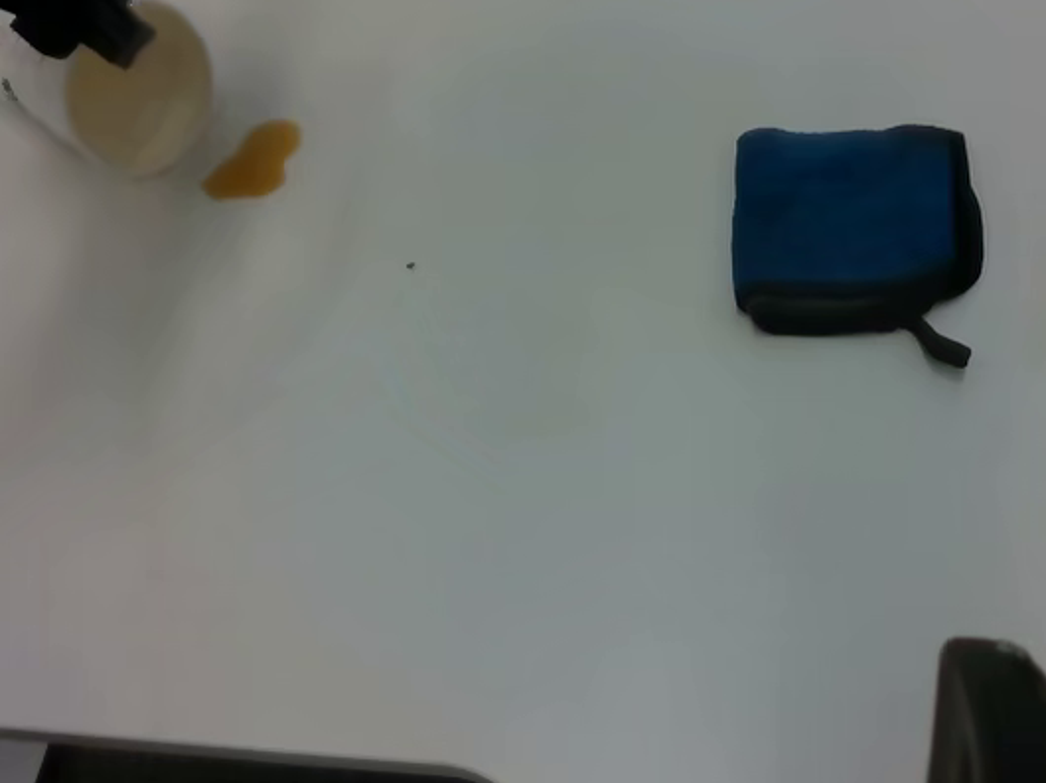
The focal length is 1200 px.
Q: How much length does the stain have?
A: Somewhere around 5.8 cm.
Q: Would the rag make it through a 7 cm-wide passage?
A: no
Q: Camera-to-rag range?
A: Looks like 57.5 cm.
